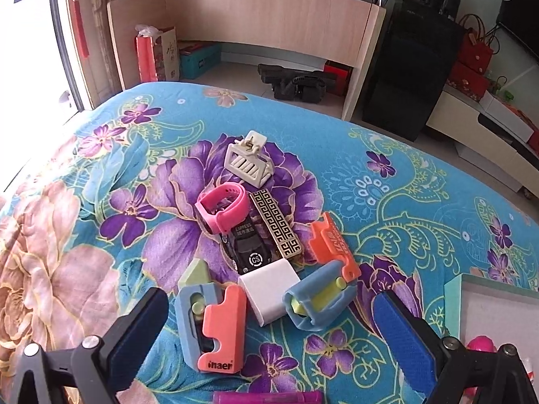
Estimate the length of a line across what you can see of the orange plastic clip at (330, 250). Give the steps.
Physical size: about 3.2 cm
Edges: (315, 259), (345, 242)
Size in the image = sqrt((345 - 315)^2 + (259 - 242)^2) = 34 px
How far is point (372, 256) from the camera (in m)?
0.236
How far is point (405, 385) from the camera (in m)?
0.159
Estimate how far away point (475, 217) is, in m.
0.277
